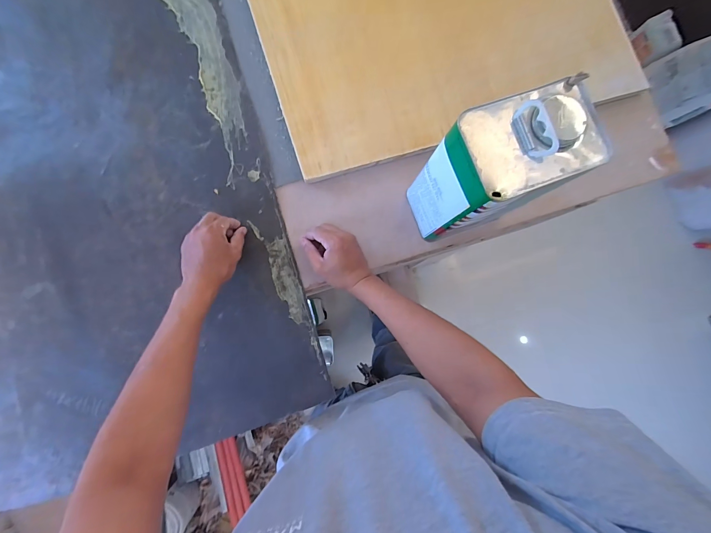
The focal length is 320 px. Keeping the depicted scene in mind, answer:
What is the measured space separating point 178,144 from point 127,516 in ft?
1.647

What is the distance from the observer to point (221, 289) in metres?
0.504

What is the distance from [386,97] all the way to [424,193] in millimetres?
210

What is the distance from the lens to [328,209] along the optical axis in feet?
1.815

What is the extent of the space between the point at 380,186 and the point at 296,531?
1.545 ft

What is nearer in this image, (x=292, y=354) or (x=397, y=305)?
(x=397, y=305)

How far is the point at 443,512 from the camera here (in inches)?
8.16

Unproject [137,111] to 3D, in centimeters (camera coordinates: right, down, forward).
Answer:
(-36.4, -25.9, 52.6)

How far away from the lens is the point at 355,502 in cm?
25.6

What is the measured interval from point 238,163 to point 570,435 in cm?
55.5

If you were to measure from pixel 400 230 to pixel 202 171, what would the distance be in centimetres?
34.9

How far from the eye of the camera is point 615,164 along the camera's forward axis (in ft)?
1.926

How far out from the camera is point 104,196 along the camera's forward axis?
0.503 metres

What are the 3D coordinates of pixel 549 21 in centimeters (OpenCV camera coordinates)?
(37.5, -47.3, 61.0)

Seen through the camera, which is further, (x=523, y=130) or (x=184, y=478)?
(x=184, y=478)

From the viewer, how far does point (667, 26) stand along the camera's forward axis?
1.229m

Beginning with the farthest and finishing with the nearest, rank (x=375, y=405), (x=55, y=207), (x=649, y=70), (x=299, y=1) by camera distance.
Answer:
(x=649, y=70) → (x=299, y=1) → (x=55, y=207) → (x=375, y=405)

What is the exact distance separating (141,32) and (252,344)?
1.852 feet

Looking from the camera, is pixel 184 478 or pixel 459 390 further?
pixel 184 478

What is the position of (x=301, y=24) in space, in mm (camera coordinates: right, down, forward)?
(-95, -424, 552)

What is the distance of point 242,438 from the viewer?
114.7 cm

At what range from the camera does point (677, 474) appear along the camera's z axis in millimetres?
223

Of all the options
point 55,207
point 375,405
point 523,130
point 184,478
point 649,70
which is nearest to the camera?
point 523,130
